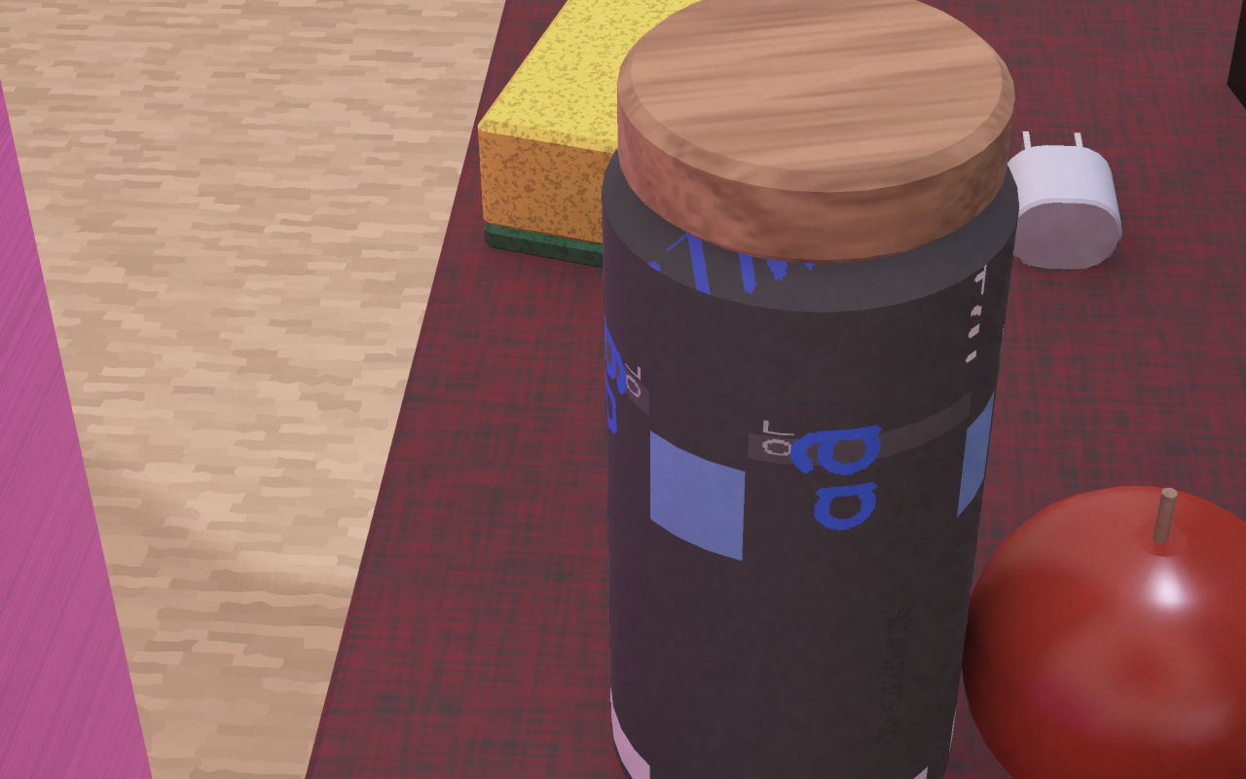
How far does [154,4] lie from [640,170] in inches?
87.29

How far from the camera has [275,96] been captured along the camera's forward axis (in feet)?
7.408

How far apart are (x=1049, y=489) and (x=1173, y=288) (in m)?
0.082

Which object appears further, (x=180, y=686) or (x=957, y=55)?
(x=180, y=686)

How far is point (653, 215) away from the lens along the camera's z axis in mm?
307

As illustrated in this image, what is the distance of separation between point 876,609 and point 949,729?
0.169 feet

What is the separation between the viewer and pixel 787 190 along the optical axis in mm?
287

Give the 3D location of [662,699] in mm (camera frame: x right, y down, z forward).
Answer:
(7, 51, 357)

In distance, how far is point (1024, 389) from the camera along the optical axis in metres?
0.477

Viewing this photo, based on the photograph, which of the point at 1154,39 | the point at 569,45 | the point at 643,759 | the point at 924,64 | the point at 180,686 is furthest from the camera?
the point at 180,686

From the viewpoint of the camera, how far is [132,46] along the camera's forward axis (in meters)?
2.344

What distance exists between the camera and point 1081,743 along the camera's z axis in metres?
0.350

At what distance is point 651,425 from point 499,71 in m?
0.283

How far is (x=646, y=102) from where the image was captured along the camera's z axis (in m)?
0.301

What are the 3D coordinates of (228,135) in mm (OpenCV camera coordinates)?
(-403, -259, 2199)

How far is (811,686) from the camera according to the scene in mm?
342

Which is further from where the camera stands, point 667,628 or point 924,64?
point 667,628

